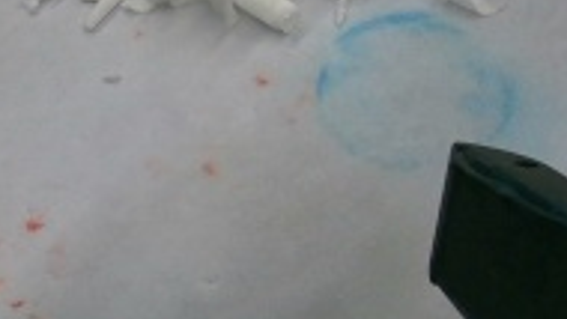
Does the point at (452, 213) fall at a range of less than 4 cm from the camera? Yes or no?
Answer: No.
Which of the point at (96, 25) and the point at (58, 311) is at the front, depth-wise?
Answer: point at (58, 311)
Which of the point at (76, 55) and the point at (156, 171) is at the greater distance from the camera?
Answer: point at (76, 55)
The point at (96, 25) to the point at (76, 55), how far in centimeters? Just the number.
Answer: 1.2
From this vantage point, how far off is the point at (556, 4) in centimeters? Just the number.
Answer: 18.0
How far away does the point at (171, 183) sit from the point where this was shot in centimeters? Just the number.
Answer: 15.8
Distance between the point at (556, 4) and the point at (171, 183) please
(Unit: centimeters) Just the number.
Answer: 10.6
